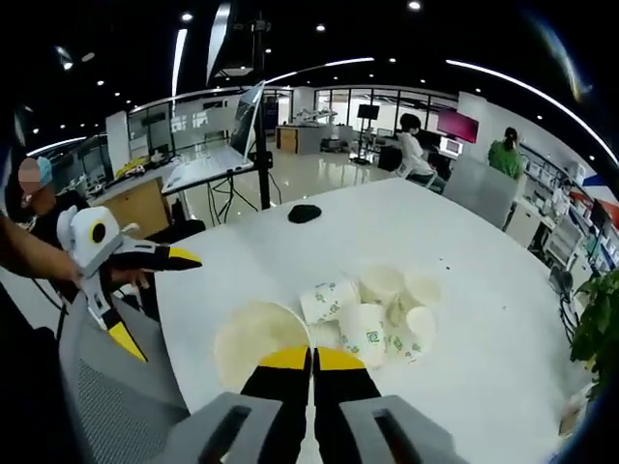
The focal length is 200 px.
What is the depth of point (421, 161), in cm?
182.2
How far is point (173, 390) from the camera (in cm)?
20.7
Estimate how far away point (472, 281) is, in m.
0.396
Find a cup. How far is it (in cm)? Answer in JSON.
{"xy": [323, 302], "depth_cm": 28.6}
